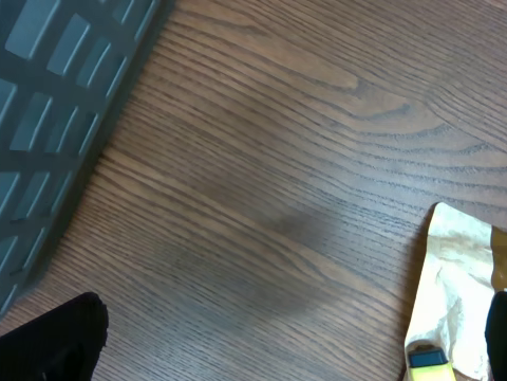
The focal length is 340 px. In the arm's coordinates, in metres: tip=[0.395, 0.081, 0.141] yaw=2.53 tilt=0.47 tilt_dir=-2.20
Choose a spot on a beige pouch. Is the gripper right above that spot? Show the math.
Beige pouch: pixel (482, 262)
Going straight down, the gripper lands at: (286, 242)
Gap right in the image ≈ 0.130 m
Gap up in the image ≈ -0.011 m
Image right, in the arm's axes = (cos(yaw), sin(yaw)) = (cos(2.53), sin(2.53)) = (-0.819, 0.574)
Image up, in the arm's axes = (-sin(yaw), cos(yaw)) = (-0.574, -0.819)
Move = gap right · image right + gap up · image up = 0.130 · (-0.819, 0.574) + (-0.011) · (-0.574, -0.819) = (-0.100, 0.084) m
Target = tip + move = (0.395, 0.081) + (-0.100, 0.084) = (0.295, 0.165) m
Length of the move = √((-0.100)² + 0.084²) = 0.131 m
Lined up (within 0.02 m)? 0.131 ≥ 0.02, so no
